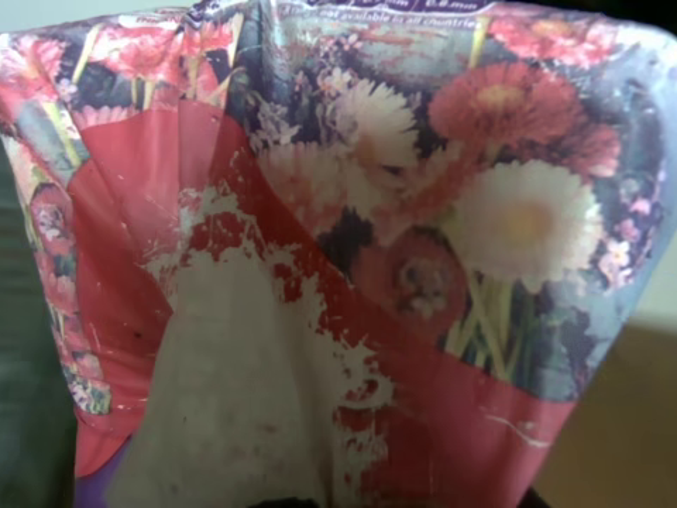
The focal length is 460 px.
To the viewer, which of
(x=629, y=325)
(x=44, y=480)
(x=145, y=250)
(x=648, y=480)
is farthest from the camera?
(x=629, y=325)

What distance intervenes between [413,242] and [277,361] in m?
0.030

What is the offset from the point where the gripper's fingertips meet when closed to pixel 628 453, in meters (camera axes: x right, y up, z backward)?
(0.397, -0.246, -0.503)

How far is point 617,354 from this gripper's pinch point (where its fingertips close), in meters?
0.776

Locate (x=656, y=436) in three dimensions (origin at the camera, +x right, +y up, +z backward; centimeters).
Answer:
(47.0, -27.1, -62.7)

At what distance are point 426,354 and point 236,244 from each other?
3.8 centimetres

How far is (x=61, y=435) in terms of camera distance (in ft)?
1.414

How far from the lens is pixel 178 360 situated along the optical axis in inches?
3.28

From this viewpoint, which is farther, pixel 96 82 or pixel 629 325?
pixel 629 325

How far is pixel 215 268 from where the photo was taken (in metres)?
0.083

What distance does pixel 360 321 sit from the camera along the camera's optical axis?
0.234 ft

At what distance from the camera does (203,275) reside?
8.4cm

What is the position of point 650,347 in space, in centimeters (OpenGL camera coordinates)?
(54.3, -16.4, -74.1)

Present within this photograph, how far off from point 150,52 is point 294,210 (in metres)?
0.043

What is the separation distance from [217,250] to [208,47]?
0.123 feet

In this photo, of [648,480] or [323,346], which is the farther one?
[648,480]

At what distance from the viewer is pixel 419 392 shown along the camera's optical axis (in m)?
0.067

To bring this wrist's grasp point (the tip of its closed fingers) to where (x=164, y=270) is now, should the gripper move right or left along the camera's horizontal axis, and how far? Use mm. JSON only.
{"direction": "left", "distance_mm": 41}

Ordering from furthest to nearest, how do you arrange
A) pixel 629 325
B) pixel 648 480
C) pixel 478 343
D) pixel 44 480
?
pixel 629 325 > pixel 648 480 > pixel 44 480 > pixel 478 343

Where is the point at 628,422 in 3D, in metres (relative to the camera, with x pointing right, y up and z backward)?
(0.427, -0.249, -0.631)

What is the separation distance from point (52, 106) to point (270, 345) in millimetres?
61

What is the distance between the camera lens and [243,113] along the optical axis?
0.270 feet

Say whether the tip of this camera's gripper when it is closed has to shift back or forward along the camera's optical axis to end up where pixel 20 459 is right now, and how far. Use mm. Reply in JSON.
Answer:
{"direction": "forward", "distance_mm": 319}

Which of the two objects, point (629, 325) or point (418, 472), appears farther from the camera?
point (629, 325)

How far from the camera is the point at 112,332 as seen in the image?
0.094m

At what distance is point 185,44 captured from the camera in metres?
0.088

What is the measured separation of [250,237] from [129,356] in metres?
0.037
